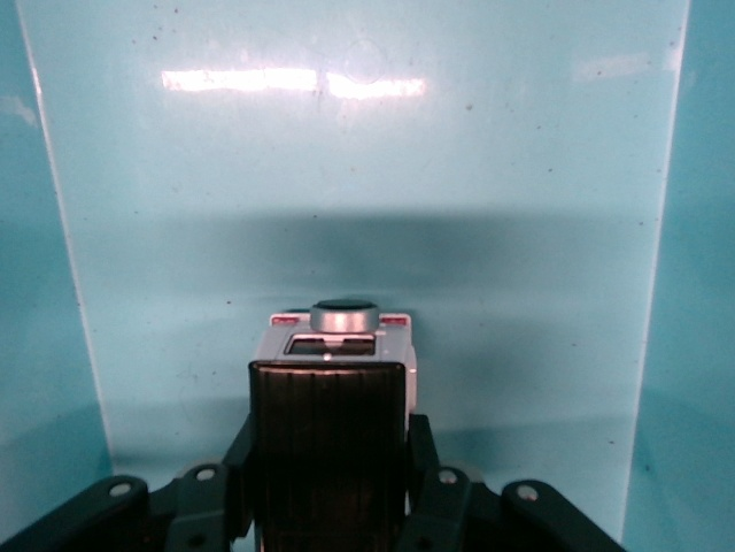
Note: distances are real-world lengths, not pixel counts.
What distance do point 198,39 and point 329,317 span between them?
10.1cm

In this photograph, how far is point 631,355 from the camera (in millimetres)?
176

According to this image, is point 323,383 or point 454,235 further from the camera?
point 454,235

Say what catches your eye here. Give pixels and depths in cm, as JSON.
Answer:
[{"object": "jeep", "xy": [329, 380], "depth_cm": 12.1}, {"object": "bin floor", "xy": [345, 174], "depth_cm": 15.7}]

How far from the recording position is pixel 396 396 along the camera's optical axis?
0.397 feet

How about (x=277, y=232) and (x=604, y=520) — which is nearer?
(x=277, y=232)

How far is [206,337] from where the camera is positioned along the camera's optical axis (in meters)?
0.170

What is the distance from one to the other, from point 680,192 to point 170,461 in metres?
0.220

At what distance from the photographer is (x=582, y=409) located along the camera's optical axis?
18.1cm

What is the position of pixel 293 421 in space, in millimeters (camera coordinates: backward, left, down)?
(-123, 21, 40)

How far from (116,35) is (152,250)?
0.235ft

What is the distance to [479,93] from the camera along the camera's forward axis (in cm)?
15.2

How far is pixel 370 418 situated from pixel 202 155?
10.5cm

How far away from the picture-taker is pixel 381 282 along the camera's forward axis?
166mm

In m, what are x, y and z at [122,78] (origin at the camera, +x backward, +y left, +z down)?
(-0.147, 0.083, -0.067)

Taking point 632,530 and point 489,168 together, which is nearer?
point 489,168

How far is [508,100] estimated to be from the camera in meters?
0.152

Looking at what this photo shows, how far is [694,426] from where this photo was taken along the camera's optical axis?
0.502ft
